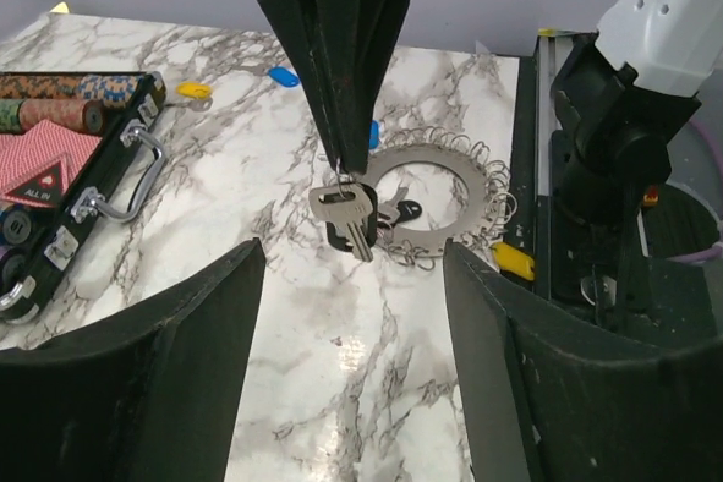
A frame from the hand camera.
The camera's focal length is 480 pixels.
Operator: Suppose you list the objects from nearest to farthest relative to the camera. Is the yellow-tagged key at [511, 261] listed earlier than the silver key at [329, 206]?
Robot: No
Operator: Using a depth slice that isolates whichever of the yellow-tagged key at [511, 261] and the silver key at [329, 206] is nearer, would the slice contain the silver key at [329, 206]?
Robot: Yes
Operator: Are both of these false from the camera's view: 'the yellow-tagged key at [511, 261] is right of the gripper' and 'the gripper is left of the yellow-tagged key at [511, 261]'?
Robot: No
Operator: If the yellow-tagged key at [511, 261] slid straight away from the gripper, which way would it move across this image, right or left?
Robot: Right
